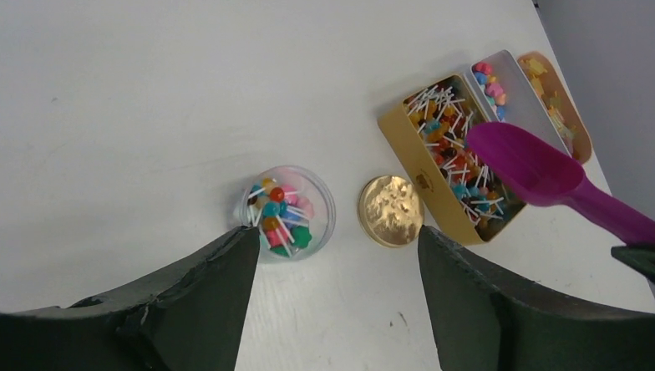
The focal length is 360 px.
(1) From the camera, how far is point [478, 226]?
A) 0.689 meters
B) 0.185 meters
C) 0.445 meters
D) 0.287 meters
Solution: C
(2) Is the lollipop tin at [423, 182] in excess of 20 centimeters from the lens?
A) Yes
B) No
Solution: A
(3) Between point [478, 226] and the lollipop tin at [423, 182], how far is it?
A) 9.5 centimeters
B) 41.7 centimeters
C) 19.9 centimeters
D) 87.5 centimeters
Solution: A
